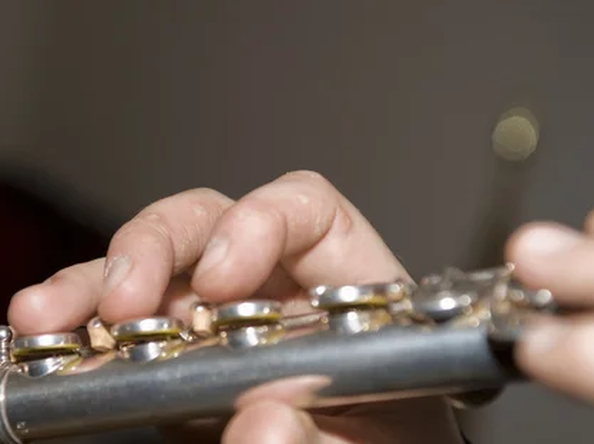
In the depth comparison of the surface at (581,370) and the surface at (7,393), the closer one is the surface at (581,370).
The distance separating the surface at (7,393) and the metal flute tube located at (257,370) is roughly 2.9 inches.
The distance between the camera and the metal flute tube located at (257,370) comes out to 12.5 inches.
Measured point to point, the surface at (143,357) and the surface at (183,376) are 0.6 inches apart.
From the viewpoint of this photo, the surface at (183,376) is 12.6 inches away.
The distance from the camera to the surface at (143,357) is 12.9 inches.
